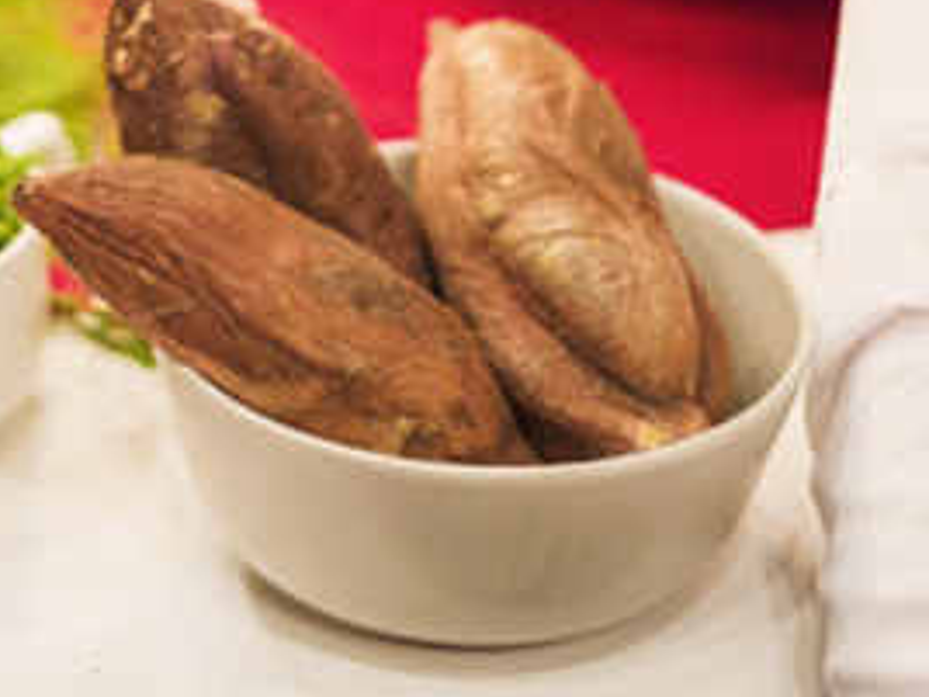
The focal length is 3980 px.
Question: Find the depth of the bowl of sweet potato at pixel [428, 324]. Give it in inches.
Answer: The bowl of sweet potato at pixel [428, 324] sits about 37.4 in away.

Question: Find the real distance, not the image one, between the spot at [528, 178] and the spot at [285, 442]. Give it in inches.
Answer: That's roughly 3.7 in.

Question: If I drew a straight line from the white ceramic bowl at pixel [511, 514] to the bowl of sweet potato at pixel [428, 324], how long would it be in inches?
Answer: Somewhere around 2.0 in.

